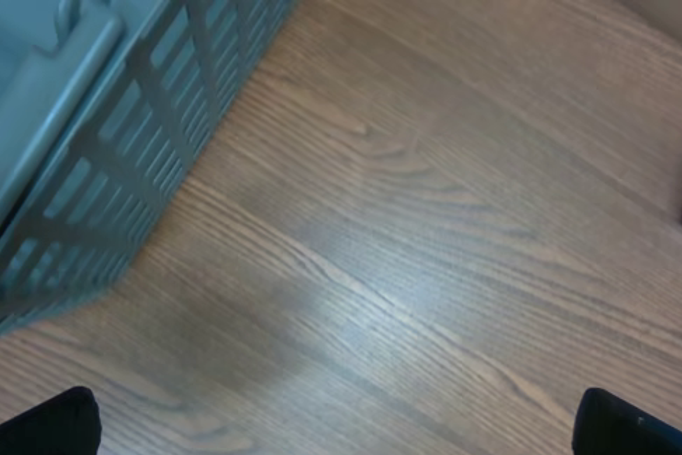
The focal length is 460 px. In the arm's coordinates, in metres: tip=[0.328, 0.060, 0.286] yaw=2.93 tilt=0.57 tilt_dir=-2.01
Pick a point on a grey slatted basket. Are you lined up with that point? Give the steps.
Grey slatted basket: pixel (27, 231)
Spot straight below the gripper: (277, 327)
Gap right in the image ≈ -0.096 m
Gap up in the image ≈ 0.047 m
Image right, in the arm's axes = (cos(yaw), sin(yaw)) = (cos(2.93), sin(2.93)) = (-0.978, 0.210)
Image up, in the arm's axes = (-sin(yaw), cos(yaw)) = (-0.210, -0.978)
Move = gap right × image right + gap up × image up = -0.096 × (-0.978, 0.210) + 0.047 × (-0.210, -0.978) = (0.084, -0.066) m
New position = tip + move = (0.328, 0.060) + (0.084, -0.066) = (0.412, -0.006) m
Distance to move = √(0.084² + (-0.066)²) = 0.107 m
Lined up (within 0.02 m)? 0.107 ≥ 0.02, so no
